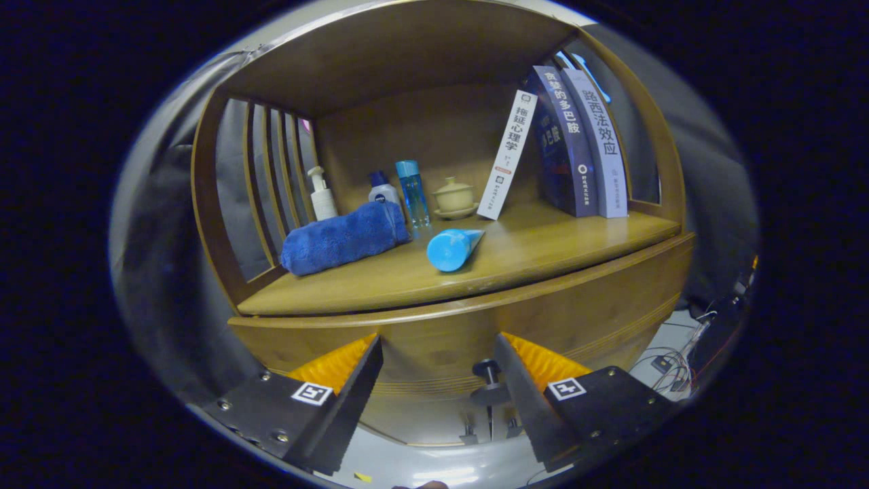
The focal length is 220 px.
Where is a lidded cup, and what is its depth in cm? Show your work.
Location: (453, 197)
Edge pixels: (436, 201), (473, 194)
Size in pixels = √((473 − 436)² + (201 − 194)²) = 38 px
Physical size ≈ 6.7 cm
Depth = focal length × physical size ÷ size in pixels = 220 × 6.7 ÷ 38 = 38.8 cm
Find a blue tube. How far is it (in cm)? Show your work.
Location: (453, 247)
Edge pixels: (435, 236), (470, 256)
Size in pixels = √((470 − 435)² + (256 − 236)²) = 40 px
Physical size ≈ 3.2 cm
Depth = focal length × physical size ÷ size in pixels = 220 × 3.2 ÷ 40 = 17.6 cm
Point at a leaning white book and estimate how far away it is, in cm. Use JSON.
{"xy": [508, 154], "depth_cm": 28.8}
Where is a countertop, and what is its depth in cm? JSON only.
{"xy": [543, 255], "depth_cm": 16.8}
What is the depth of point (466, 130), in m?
0.425
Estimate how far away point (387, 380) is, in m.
0.154
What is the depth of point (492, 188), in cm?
31.5
